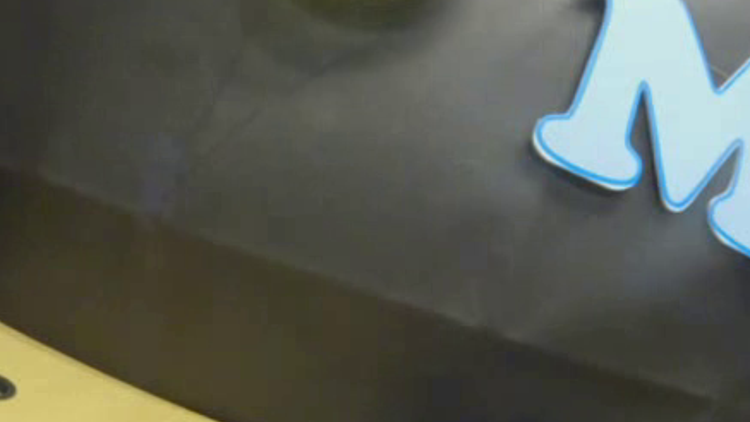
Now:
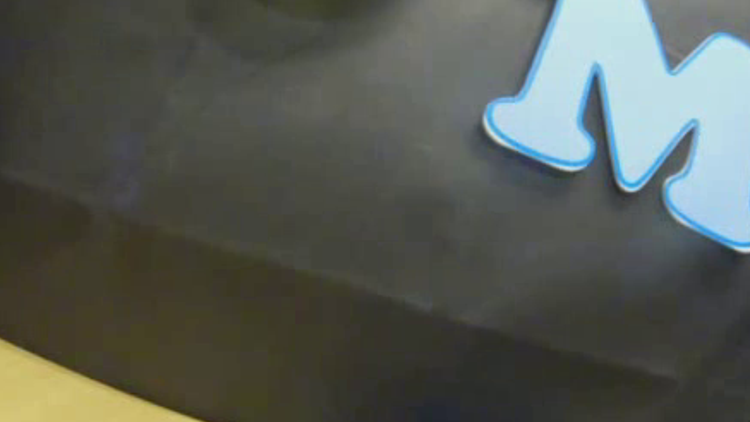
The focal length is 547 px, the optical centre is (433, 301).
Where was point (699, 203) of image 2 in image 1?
[742, 223]
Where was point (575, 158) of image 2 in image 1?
[623, 177]
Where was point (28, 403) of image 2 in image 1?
[69, 410]
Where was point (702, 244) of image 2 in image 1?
[744, 264]
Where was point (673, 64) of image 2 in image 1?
[718, 83]
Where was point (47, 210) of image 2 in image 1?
[90, 216]
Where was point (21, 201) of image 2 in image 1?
[63, 206]
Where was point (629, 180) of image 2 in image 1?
[674, 200]
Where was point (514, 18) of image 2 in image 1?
[561, 33]
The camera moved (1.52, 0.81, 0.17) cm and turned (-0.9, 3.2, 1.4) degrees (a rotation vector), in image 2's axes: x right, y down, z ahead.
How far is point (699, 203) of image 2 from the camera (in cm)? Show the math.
Same point in image 1: (742, 223)
Lens distortion: too large to triangulate
Estimated depth ≈ 58.2 cm
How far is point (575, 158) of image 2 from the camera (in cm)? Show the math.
Same point in image 1: (623, 177)
Lens distortion: too large to triangulate
Estimated depth ≈ 55.1 cm
